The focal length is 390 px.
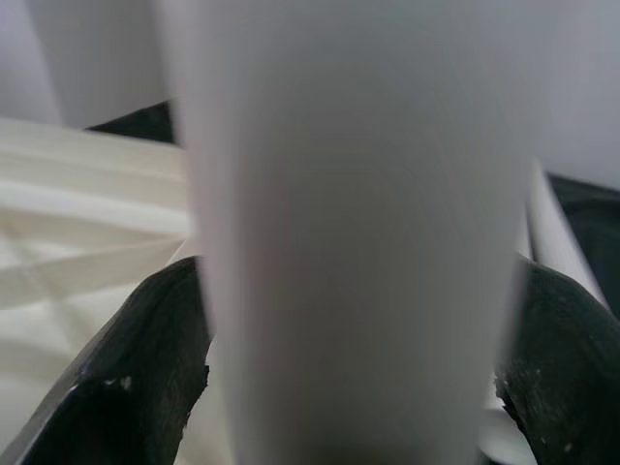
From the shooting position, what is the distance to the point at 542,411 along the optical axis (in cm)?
6.9

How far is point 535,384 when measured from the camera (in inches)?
2.78

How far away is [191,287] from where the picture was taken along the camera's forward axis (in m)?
0.07

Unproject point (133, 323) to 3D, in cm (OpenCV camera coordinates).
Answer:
(-3.0, 1.6, 6.7)

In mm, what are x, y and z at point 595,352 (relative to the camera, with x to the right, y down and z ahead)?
(45, 20, 62)

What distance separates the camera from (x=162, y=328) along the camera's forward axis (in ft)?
0.21

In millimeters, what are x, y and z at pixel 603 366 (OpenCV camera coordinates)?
(45, 22, 60)

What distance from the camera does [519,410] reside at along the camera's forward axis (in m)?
0.08

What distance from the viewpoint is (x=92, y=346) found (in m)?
0.07

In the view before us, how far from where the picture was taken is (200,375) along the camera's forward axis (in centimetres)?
7.7

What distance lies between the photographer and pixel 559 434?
0.07m

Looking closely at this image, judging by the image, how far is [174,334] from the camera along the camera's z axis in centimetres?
6.7

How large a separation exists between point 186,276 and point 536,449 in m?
0.07
